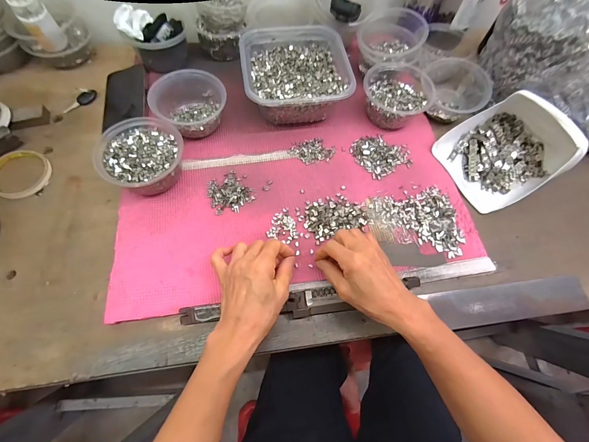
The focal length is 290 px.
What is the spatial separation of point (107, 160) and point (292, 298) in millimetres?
311

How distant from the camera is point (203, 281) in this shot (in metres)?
0.387

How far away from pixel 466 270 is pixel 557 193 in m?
0.242

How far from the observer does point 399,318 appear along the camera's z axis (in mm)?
310

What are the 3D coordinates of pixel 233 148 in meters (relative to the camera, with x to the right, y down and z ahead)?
(-0.102, -0.122, 0.482)

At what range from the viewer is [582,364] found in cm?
71.7

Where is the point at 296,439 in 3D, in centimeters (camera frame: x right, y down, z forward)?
(0.3, 35.4, 46.8)

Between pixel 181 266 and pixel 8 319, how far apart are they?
215 millimetres

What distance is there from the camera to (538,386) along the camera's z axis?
1.676 feet

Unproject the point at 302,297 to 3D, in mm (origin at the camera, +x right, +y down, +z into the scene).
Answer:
(11, 100, 375)

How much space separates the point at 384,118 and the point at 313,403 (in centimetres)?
51.1

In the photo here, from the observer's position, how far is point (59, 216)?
0.425 metres

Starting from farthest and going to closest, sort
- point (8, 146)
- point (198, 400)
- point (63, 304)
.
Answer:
1. point (8, 146)
2. point (63, 304)
3. point (198, 400)

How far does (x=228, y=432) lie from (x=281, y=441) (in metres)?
0.558

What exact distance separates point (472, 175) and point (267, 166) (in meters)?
0.339

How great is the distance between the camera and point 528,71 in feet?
1.487

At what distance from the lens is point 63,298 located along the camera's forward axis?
0.378 meters

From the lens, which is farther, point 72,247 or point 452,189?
point 452,189

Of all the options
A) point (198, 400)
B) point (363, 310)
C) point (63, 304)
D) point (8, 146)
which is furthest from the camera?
point (8, 146)

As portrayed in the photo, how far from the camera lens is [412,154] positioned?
49.1cm

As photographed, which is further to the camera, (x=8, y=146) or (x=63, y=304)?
(x=8, y=146)

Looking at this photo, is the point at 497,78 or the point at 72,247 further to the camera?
the point at 497,78

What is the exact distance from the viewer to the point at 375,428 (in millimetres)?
506
